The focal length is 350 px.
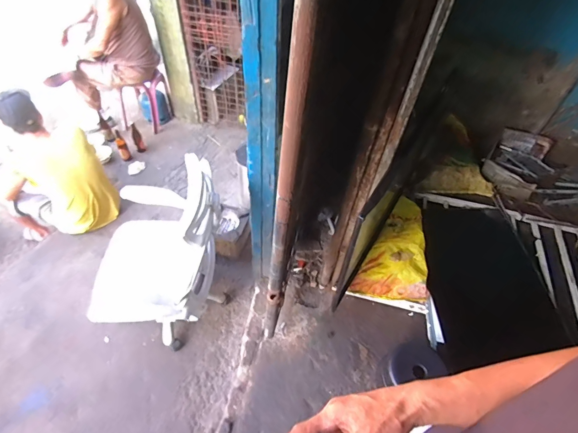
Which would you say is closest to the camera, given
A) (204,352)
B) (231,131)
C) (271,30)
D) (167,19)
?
(271,30)

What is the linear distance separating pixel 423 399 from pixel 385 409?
0.137ft

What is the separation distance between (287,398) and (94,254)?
1.346 m

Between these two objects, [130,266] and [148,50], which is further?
[148,50]

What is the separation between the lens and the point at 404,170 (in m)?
1.956

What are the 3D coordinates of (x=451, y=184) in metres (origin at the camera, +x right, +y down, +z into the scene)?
(0.916, -0.182, 1.954)

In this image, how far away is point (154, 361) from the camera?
158.7 cm

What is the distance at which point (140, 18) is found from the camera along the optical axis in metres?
2.216

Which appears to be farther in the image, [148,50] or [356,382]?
[148,50]

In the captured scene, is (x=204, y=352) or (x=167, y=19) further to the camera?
(x=167, y=19)

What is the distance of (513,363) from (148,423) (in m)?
1.510

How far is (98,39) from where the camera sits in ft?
6.948

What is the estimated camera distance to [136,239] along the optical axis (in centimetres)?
161.4

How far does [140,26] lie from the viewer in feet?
7.178

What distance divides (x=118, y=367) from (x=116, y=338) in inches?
5.54

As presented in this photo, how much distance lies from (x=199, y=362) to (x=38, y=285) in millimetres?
956

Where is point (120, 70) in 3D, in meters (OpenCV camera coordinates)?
(-1.126, -0.979, 2.310)

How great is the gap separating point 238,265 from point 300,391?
2.549ft

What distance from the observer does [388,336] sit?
1.570 metres

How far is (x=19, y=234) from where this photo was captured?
2310mm

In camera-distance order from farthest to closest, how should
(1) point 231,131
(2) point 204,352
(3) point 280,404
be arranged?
1. (1) point 231,131
2. (2) point 204,352
3. (3) point 280,404

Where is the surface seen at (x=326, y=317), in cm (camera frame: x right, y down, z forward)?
(17.4, 46.7, 159.4)

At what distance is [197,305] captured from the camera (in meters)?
1.457
